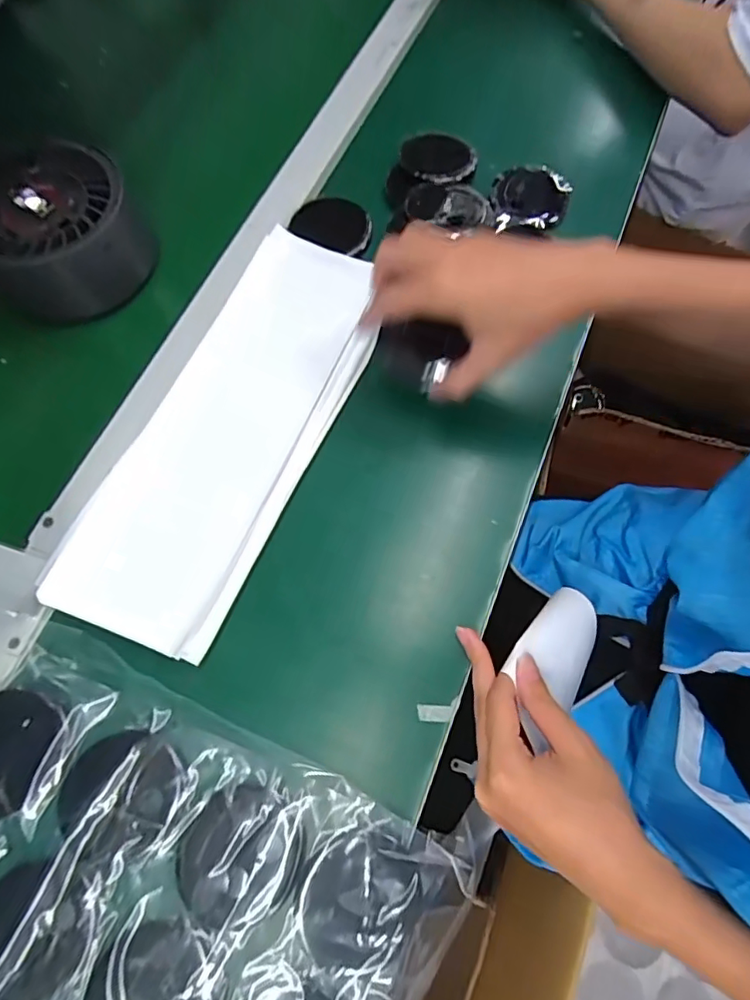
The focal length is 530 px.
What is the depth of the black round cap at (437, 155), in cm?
53.9
